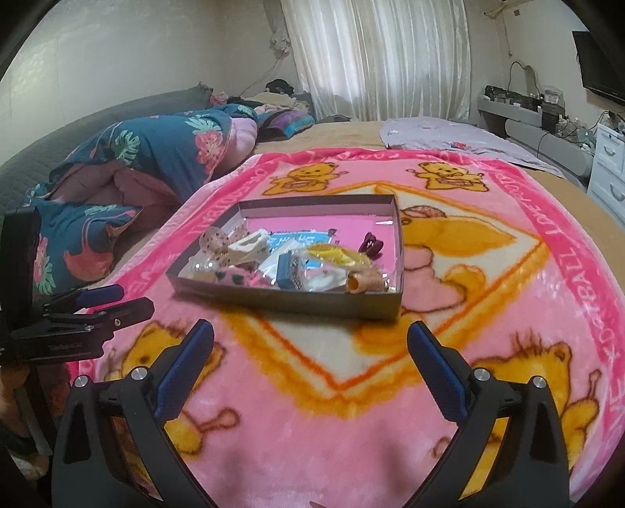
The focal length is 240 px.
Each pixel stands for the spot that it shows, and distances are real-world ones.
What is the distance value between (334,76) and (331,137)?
1.76 m

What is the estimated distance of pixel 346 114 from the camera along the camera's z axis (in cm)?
237.0

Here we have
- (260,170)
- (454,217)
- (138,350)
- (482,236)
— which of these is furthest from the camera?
(260,170)

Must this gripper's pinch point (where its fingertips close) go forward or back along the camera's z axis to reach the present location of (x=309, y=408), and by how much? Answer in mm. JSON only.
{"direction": "forward", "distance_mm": 34}

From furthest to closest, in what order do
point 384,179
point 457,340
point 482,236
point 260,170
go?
point 260,170, point 384,179, point 482,236, point 457,340

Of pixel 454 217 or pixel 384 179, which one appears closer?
pixel 454 217

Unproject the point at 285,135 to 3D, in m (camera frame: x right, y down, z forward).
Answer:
(-0.137, -0.684, 1.220)

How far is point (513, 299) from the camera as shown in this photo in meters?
0.20

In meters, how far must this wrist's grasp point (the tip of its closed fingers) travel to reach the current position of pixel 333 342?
0.10

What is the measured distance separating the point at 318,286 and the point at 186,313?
0.17 metres

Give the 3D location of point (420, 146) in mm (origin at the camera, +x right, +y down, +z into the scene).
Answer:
(383, -380, 701)

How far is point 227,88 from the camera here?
6.937ft

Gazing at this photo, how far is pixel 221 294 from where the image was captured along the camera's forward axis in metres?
0.27

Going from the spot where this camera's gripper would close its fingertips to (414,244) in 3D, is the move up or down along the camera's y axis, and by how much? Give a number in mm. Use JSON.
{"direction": "up", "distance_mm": 54}

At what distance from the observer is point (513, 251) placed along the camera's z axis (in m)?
0.26

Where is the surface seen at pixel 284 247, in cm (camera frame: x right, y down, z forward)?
(-3.3, -1.3, 31.8)

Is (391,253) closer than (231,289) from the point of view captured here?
No

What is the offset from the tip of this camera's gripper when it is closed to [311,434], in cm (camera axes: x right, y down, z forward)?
(0.0, 9.7, 1.5)

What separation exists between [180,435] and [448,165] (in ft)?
2.53

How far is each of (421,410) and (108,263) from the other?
2.130 ft

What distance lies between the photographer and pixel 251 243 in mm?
330

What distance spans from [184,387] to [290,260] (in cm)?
18.8

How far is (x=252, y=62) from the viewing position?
2067 millimetres

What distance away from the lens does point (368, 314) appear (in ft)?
0.74

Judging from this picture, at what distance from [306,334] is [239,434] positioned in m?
0.12

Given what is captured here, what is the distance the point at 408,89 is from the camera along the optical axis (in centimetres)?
197.5
